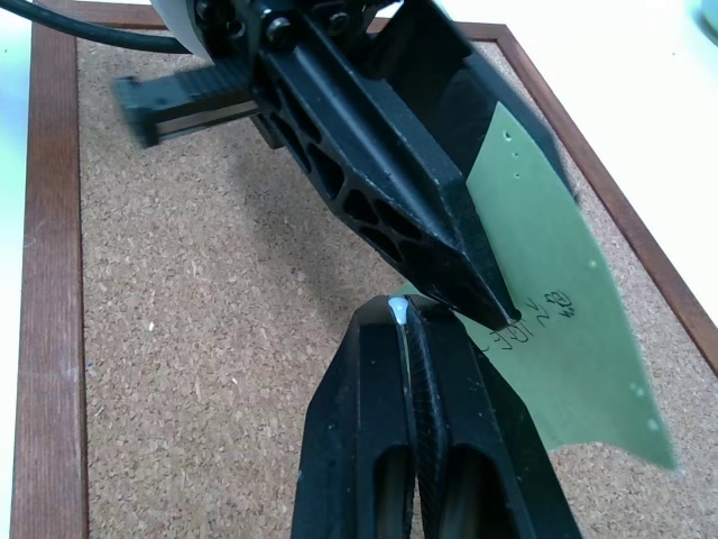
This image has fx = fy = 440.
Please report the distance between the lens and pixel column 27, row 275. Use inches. 6.0
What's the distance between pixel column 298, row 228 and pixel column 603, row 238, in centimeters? 16.3
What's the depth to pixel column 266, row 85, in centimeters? 10.4
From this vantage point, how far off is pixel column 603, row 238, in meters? 0.233
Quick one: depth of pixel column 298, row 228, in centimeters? 18.9
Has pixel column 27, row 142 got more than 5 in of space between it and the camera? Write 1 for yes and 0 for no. 1
